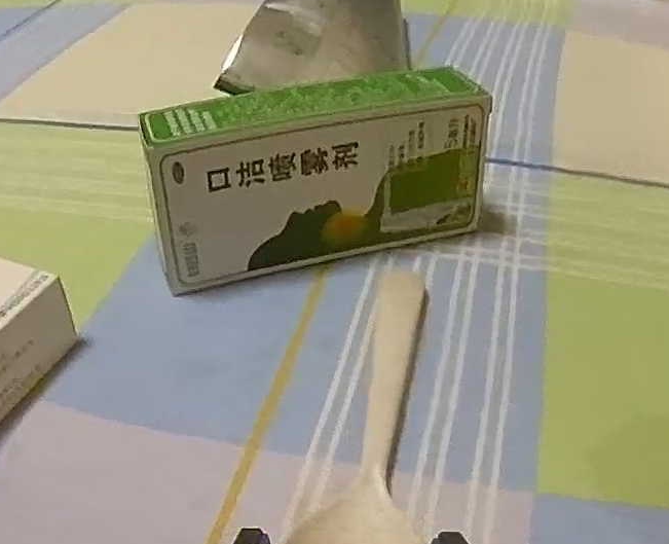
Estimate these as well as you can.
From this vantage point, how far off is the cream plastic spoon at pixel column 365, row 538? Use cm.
14.1
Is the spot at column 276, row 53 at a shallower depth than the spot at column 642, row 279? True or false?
False.
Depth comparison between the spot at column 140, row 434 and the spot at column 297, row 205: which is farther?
spot at column 297, row 205
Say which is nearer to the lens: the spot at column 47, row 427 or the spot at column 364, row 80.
spot at column 47, row 427
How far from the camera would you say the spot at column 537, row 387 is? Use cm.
21.5
